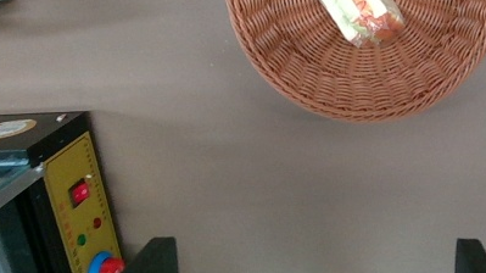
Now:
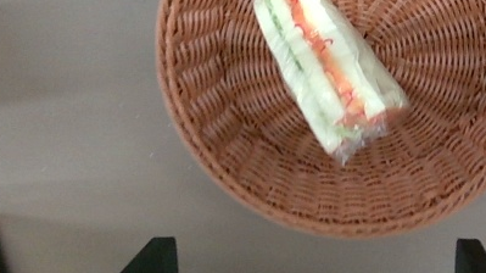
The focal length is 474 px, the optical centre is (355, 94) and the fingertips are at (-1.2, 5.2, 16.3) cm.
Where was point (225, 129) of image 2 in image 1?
[271, 41]
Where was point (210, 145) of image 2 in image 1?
[260, 51]
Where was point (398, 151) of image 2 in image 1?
[396, 62]
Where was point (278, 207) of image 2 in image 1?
[308, 98]
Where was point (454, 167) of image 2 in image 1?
[436, 71]
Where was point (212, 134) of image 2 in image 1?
[262, 43]
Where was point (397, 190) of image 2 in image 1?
[395, 89]
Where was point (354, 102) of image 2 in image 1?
[366, 7]
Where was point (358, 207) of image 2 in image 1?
[366, 101]
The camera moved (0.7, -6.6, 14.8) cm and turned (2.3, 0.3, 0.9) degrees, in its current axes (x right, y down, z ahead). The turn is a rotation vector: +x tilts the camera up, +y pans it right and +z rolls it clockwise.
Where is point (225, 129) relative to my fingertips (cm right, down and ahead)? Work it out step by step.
Match in image 1: (271, 41)
Lens distortion: small
Corrected for the turn = (271, 41) rotated by (-2.3, -0.3, -0.9) degrees = (268, 61)
Parallax in y = 61 - 129 = -68 px
Pixels from centre = 61 - 94 = -33 px
Depth = (focal length * move down - pixels from centre * move ahead) / parallax = (474 * (-6.6) - (-33) * 14.8) / (-68) = (-3128.4 - (-488.4)) / (-68) = -2640 / (-68) = 38.8 cm
Right of the camera = (x - centre x) * depth / focal length = (225 - 355) * 38.8 / 474 = -10.6 cm
Down from the camera = (y - centre y) * depth / focal length = (129 - 94) * 38.8 / 474 = 2.9 cm
Offset = (right, down, depth) - fingertips = (-10.6, 2.9, 38.8) - (-1.2, 5.2, 16.3) = (-9.4, -2.3, 22.5) cm
If I closed now, would that point be between the fingertips? no
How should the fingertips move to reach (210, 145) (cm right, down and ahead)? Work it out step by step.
Match in image 1: (260, 51)
Lens distortion: small
Corrected for the turn = (260, 51) rotated by (-2.3, -0.3, -0.9) degrees = (257, 72)
Parallax in y = 72 - 145 = -73 px
Pixels from centre = 72 - 94 = -22 px
Depth = (focal length * move down - pixels from centre * move ahead) / parallax = (474 * (-6.6) - (-22) * 14.8) / (-73) = (-3128.4 - (-325.6)) / (-73) = -2802.8 / (-73) = 38.4 cm
Right of the camera = (x - centre x) * depth / focal length = (210 - 355) * 38.4 / 474 = -11.7 cm
Down from the camera = (y - centre y) * depth / focal length = (145 - 94) * 38.4 / 474 = 4.1 cm
Offset = (right, down, depth) - fingertips = (-11.7, 4.1, 38.4) - (-1.2, 5.2, 16.3) = (-10.5, -1.1, 22.1) cm
If I closed now, would that point be between the fingertips? no
